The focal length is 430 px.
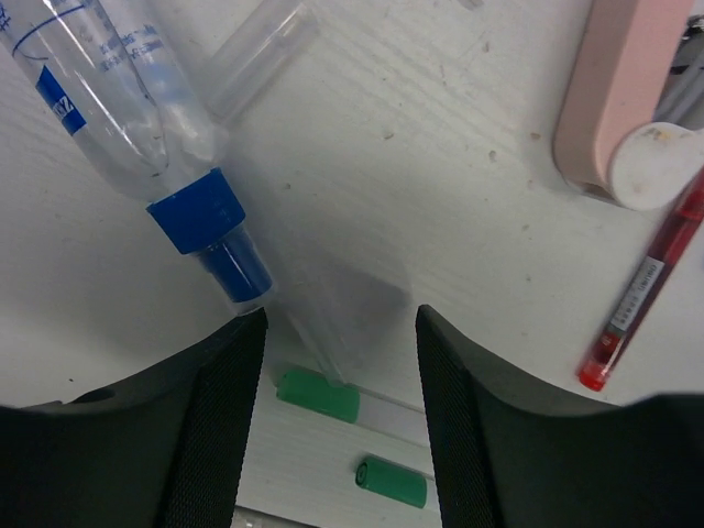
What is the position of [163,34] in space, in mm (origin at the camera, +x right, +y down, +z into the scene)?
(-54, -64, 116)

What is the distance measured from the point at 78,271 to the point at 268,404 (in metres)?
0.08

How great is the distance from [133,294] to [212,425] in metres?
0.07

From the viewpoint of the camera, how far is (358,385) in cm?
16.7

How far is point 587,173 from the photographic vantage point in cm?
13.1

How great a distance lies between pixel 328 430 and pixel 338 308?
2.12 inches

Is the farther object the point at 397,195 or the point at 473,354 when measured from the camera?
the point at 397,195

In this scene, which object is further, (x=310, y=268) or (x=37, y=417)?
(x=310, y=268)

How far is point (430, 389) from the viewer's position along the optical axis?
0.405ft

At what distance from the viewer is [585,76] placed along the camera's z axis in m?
0.13

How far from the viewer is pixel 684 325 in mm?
179

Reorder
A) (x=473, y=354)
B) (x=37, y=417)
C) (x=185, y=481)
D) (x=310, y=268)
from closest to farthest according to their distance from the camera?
(x=37, y=417) → (x=185, y=481) → (x=473, y=354) → (x=310, y=268)

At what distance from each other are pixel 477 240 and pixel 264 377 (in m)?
0.09

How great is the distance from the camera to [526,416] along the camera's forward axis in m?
0.06

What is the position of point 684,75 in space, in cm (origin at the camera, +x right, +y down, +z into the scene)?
(9.4, -5.5, 12.2)

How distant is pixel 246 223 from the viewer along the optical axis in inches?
5.55

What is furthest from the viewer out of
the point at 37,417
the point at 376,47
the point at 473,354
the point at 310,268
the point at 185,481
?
the point at 310,268

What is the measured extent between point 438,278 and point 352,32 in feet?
0.28

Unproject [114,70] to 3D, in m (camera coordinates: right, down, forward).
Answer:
(-0.057, -0.046, 0.100)

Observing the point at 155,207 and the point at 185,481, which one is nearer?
the point at 185,481

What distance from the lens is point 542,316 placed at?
168mm

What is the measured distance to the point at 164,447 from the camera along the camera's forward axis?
0.228ft

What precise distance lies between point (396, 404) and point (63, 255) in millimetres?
130
